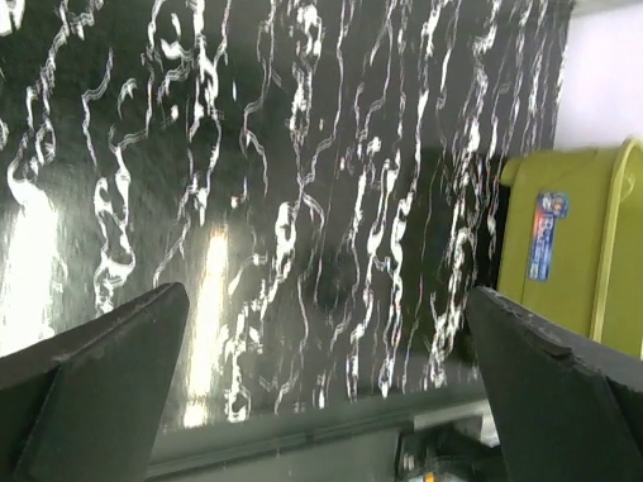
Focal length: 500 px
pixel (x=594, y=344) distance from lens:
9.4 cm
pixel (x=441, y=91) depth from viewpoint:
62.0 cm
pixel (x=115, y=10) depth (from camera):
35.1 cm
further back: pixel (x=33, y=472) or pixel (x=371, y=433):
pixel (x=371, y=433)
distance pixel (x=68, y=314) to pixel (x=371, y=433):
38.0 cm
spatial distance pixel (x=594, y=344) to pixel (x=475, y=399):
71.9 cm
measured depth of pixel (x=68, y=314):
35.3 cm
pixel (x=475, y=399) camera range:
75.4 cm
